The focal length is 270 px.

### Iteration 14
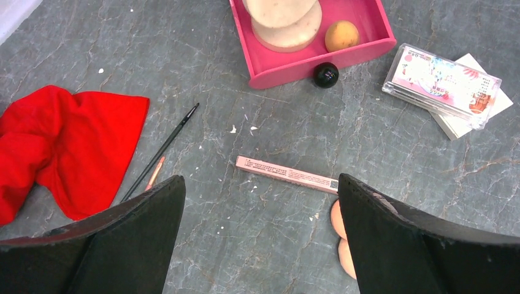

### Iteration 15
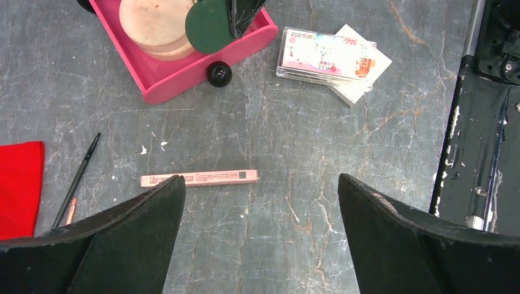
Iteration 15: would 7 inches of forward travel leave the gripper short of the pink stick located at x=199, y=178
no
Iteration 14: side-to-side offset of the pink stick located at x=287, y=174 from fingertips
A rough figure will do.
It comes to 1 inch right.
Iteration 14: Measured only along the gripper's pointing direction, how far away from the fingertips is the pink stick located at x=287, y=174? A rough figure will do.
3 inches along the approach axis.
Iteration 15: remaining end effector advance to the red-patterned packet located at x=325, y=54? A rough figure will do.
8 inches forward.
